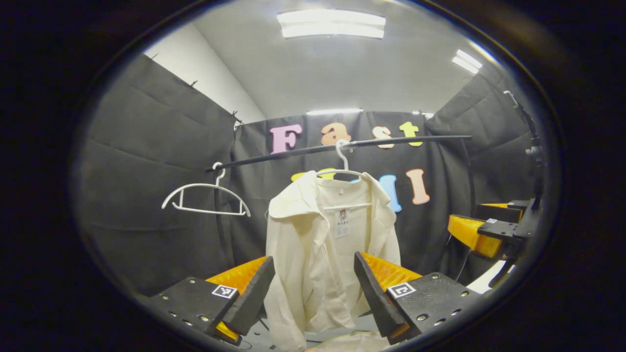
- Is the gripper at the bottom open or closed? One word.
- Open
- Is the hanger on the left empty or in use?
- The hanger on the left is empty.
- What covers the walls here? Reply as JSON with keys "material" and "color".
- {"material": "fabric", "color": "black"}
- Is the spot at pixel x=213, y=83 further back in the scene than the rail @ x=345, y=146?
- Yes
- Would you say the spot at pixel x=253, y=146 lies more than 80 centimeters from where the camera is?
- Yes
